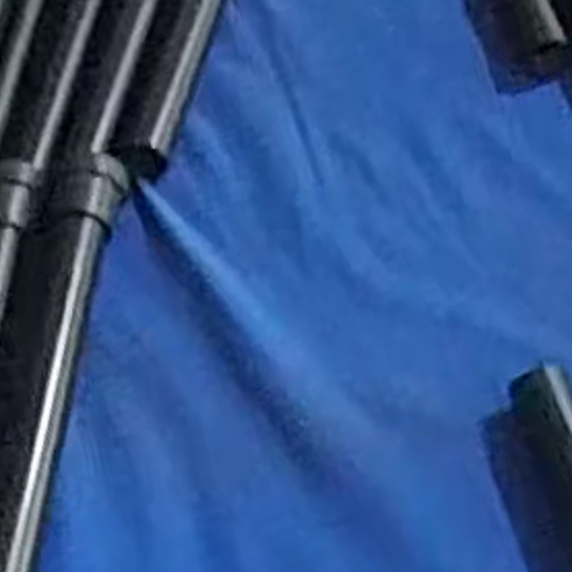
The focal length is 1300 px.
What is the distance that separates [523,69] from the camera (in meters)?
0.658

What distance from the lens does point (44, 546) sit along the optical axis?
497 millimetres

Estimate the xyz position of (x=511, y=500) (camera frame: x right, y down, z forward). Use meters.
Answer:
(0.087, 0.083, 0.514)

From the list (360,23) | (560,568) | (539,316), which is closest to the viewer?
(560,568)

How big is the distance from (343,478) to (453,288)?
0.107 metres

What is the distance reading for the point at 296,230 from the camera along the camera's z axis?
1.962ft

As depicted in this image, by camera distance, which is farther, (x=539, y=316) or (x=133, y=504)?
(x=539, y=316)

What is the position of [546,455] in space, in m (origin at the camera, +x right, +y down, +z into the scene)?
(0.101, 0.066, 0.514)

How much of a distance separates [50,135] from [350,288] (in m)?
0.160

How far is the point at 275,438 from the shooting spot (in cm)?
53.4

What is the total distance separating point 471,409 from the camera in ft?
1.770

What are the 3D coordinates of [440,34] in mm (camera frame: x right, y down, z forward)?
(81, -131, 678)

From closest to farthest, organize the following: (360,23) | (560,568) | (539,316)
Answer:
(560,568) → (539,316) → (360,23)

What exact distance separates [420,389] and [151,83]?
0.687 feet

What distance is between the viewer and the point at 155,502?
1.690ft

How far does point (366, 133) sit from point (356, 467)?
0.185 m

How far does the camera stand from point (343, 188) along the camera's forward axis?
0.615m

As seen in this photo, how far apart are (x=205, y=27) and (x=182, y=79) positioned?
3.9 centimetres

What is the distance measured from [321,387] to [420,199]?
0.116 metres

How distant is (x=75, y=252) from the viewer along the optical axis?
56.9 centimetres

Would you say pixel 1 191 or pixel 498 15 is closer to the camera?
pixel 1 191

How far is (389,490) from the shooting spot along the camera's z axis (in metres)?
0.520

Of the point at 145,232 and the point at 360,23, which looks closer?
the point at 145,232
